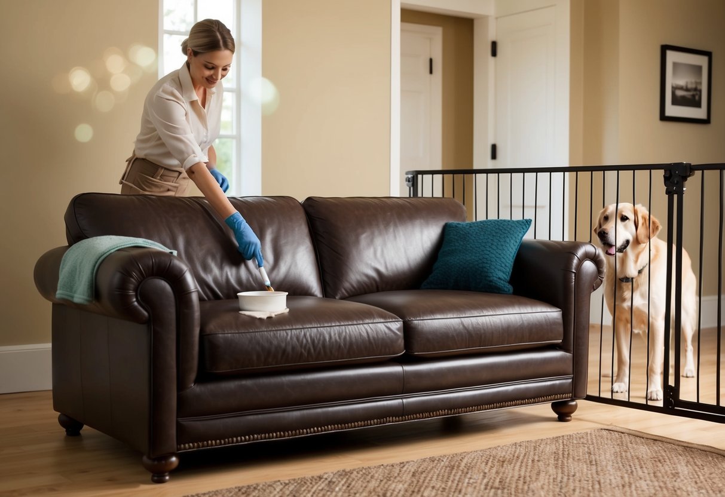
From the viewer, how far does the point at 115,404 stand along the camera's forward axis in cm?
255

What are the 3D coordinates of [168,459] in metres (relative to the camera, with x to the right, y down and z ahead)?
(-0.56, 0.61, 2.41)

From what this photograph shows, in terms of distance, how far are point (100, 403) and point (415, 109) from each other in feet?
13.9

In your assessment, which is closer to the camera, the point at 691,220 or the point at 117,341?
the point at 117,341

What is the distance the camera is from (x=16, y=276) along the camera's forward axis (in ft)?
12.5

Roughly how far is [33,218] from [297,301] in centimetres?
164

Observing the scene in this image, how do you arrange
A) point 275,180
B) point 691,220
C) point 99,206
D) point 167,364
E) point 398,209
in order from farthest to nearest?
point 691,220 > point 275,180 > point 398,209 > point 99,206 > point 167,364

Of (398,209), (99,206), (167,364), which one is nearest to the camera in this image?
(167,364)

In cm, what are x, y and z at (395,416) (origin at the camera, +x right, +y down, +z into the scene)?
(11, 56, 278)

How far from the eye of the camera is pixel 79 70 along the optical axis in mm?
3947

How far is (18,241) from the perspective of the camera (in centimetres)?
382

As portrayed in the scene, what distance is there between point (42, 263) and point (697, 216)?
194 inches

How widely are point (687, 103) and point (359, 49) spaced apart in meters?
2.72

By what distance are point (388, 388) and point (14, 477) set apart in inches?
46.0

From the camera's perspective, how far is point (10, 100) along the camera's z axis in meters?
3.78

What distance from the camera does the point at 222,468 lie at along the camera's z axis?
2.59m

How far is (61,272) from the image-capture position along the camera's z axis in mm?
2656

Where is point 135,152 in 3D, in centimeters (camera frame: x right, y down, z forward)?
(-92, -39, 338)

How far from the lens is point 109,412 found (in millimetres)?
2598

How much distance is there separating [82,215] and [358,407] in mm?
1133

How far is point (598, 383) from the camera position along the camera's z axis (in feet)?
13.0

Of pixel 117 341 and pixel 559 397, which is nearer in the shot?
pixel 117 341
